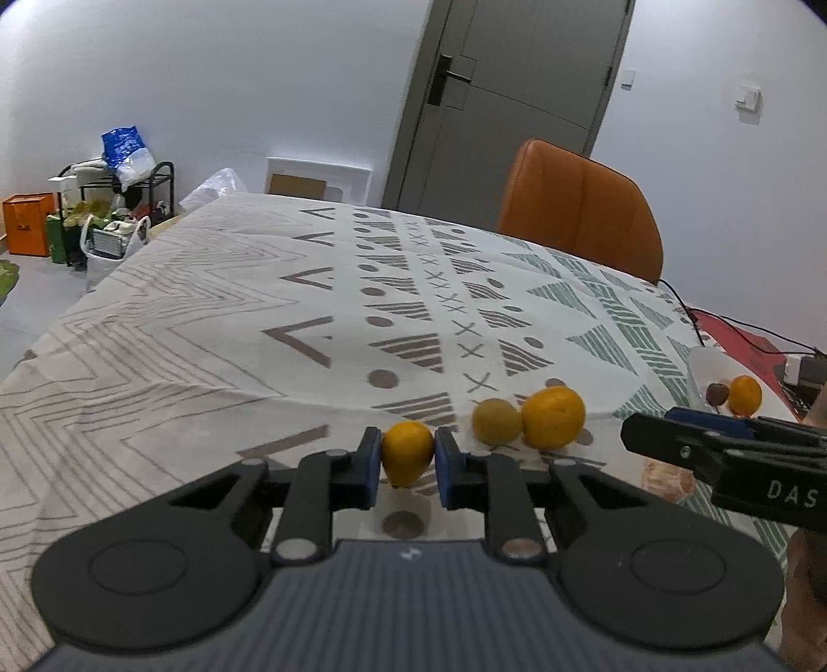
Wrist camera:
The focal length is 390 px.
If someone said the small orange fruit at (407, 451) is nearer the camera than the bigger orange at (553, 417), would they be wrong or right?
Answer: right
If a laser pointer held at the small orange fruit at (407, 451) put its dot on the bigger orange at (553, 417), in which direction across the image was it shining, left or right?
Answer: right
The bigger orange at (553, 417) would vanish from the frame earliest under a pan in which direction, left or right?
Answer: left
